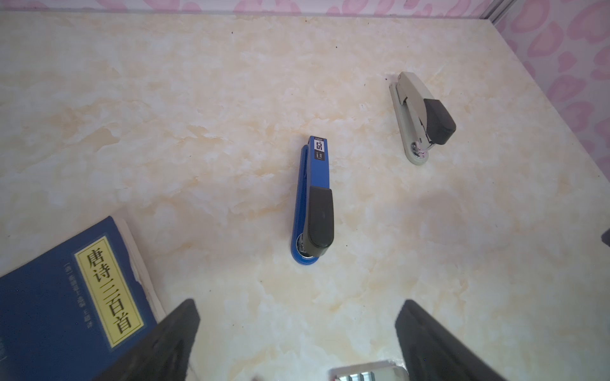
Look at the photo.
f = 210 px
Q1. i need the depth for the spot at <415, 259>
Options: 28.5 centimeters | 9.2 centimeters | 16.2 centimeters
A1. 28.5 centimeters

Q2. How far is it from the spot at <291, 181> over to the spot at <188, 264>?
Options: 3.3 centimeters | 15.2 centimeters | 7.1 centimeters
A2. 15.2 centimeters

Q3. Please compute the straight-line distance between the spot at <415, 259> and the spot at <104, 110>.
Options: 71.1 centimeters | 18.0 centimeters | 45.0 centimeters | 28.5 centimeters
A3. 45.0 centimeters

Q4. Is the spot at <188, 264> or is the spot at <291, 181> the farther one from the camera?
Options: the spot at <188, 264> | the spot at <291, 181>
A4. the spot at <291, 181>

Q5. Which is the far one, the spot at <150, 275> or the spot at <104, 110>?
Options: the spot at <150, 275> | the spot at <104, 110>
A5. the spot at <104, 110>

Q6. Guess how far the spot at <68, 177> is from the lens.
Options: 7.0 centimeters | 24.4 centimeters | 10.6 centimeters | 16.1 centimeters
A6. 24.4 centimeters

